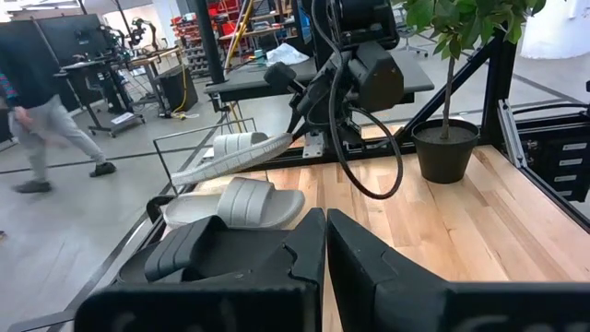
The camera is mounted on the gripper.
estimated depth of the spot at (531, 190) ... 0.53 meters
the spot at (64, 182) depth from viewpoint ... 3.06 meters
the spot at (207, 41) distance to camera ... 1.05 meters
the spot at (539, 96) depth ... 2.82 meters
